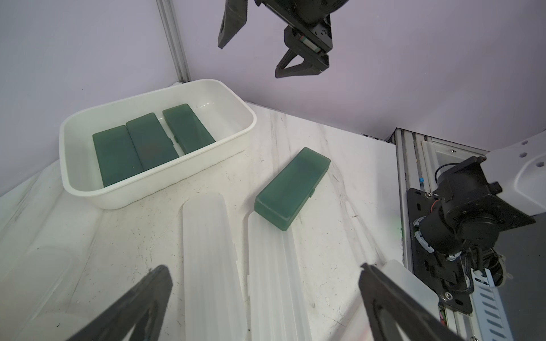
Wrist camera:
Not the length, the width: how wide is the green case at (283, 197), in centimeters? 7.0 cm.
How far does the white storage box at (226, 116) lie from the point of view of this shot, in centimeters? 52.9 cm.
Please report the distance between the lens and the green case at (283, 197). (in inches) 13.2 in.
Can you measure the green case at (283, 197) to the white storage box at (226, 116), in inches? 11.8 in.
